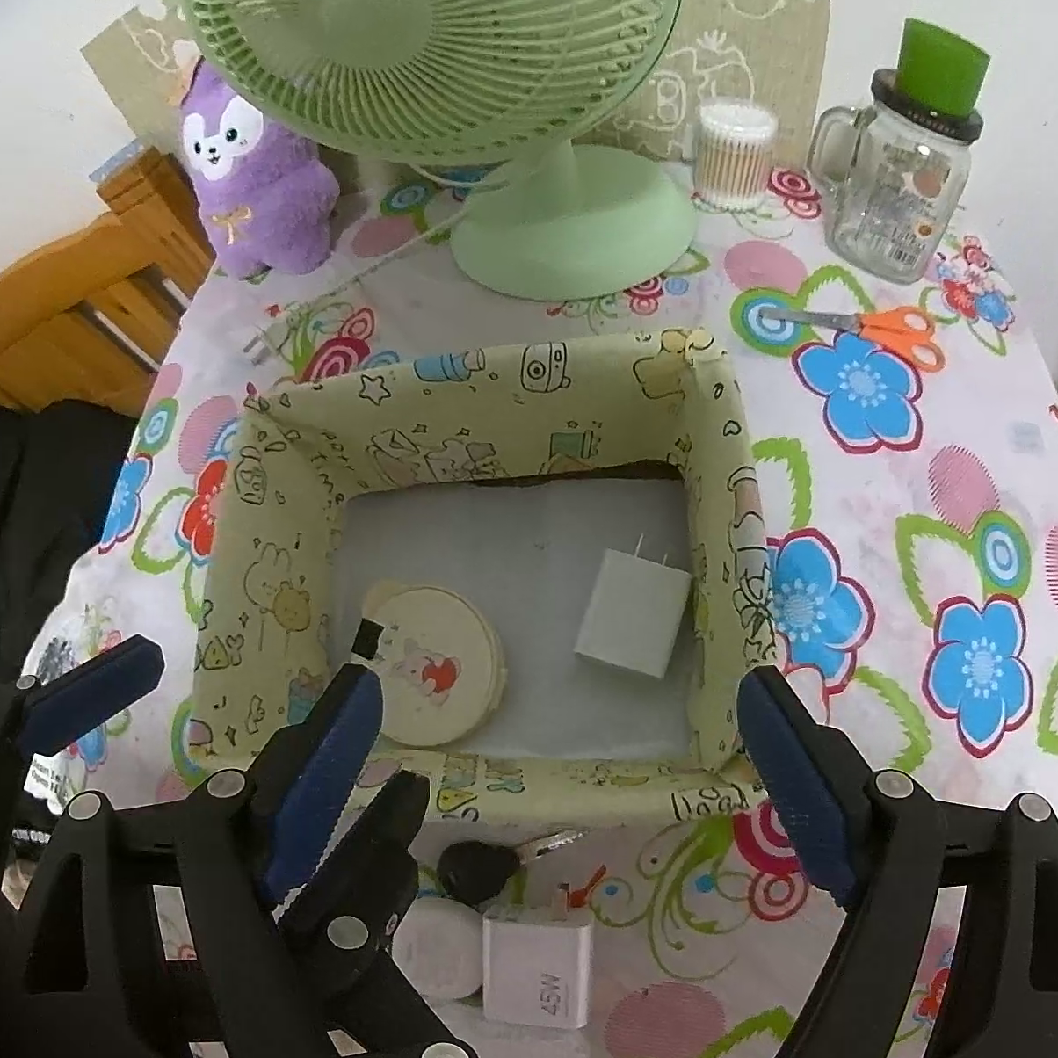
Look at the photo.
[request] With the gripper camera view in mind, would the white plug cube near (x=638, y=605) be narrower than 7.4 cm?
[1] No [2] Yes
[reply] 2
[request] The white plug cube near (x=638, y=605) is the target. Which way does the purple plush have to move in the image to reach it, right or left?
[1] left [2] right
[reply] 2
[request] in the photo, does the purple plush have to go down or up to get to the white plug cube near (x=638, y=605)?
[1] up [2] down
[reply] 2
